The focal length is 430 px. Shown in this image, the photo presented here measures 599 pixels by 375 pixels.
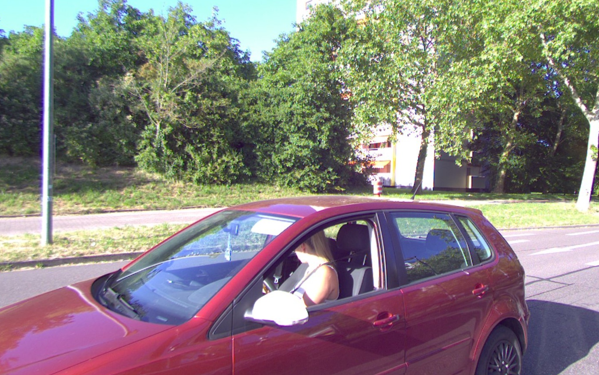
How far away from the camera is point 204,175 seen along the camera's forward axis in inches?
801

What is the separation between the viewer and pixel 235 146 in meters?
24.8

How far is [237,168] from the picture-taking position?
835 inches

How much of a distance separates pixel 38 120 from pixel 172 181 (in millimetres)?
5958

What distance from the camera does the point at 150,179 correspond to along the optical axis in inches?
755

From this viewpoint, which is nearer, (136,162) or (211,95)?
(136,162)

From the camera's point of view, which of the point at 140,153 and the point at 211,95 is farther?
the point at 211,95

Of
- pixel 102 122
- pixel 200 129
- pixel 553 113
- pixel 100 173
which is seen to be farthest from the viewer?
pixel 553 113

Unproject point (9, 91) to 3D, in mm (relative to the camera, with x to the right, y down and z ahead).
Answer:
(-12256, -3913, 19722)

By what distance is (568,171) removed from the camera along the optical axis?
36640mm

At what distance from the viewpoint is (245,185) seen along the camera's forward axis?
69.0 feet

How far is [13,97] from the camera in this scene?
19.6m

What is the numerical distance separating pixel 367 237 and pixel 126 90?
19.4 meters

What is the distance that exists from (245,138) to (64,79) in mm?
8814

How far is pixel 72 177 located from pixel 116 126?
315 cm

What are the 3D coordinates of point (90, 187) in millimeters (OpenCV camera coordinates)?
(-8045, -7, 17663)

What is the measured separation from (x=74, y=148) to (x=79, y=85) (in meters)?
4.31

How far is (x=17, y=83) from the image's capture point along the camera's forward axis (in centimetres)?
2065

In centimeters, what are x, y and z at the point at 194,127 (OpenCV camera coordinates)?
(-501, -281, 2151)

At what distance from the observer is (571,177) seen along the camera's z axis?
3743 centimetres

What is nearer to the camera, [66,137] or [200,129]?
[66,137]

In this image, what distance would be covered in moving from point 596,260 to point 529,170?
32511 millimetres

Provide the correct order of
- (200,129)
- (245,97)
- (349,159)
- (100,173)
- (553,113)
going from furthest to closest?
(553,113), (349,159), (245,97), (200,129), (100,173)
